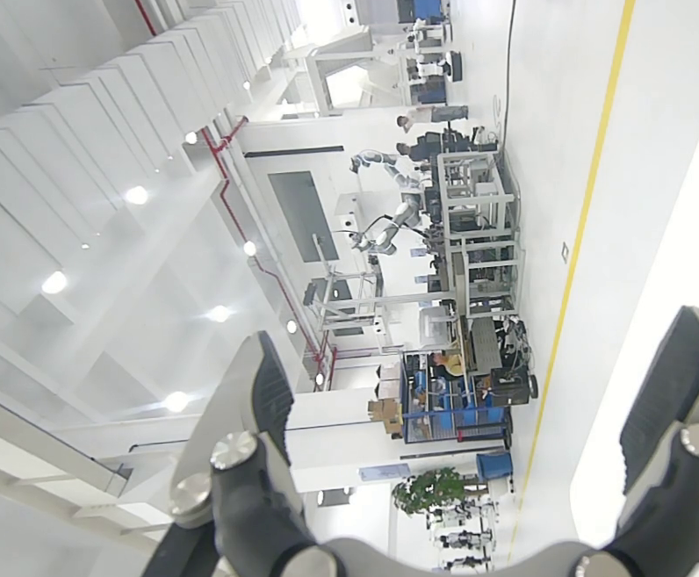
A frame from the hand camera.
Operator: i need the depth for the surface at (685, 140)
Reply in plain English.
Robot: The range from the camera to the surface at (685, 140) is 1.14 m.
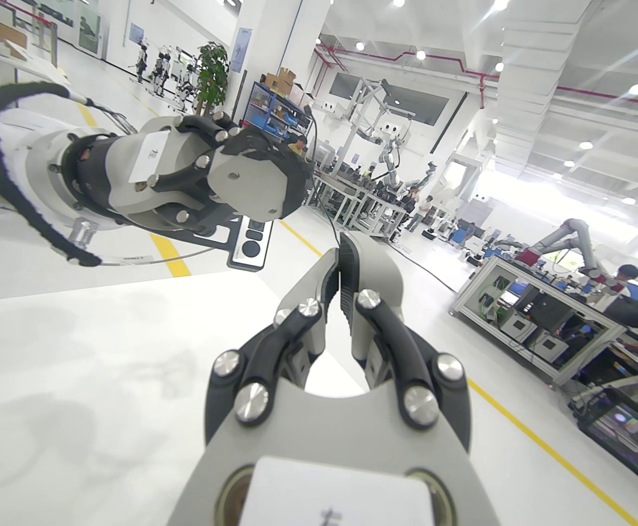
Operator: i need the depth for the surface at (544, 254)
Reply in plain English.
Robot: The range from the camera to the surface at (544, 254) is 2.74 m.
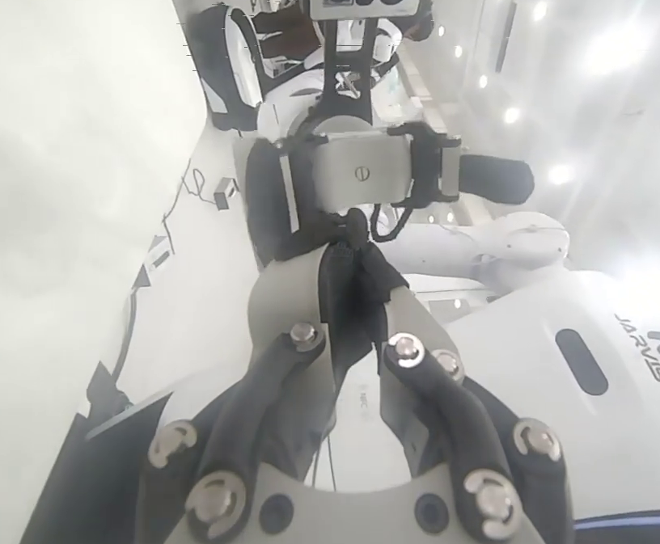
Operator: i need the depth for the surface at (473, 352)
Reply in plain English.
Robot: The range from the camera to the surface at (473, 352) is 0.41 m.
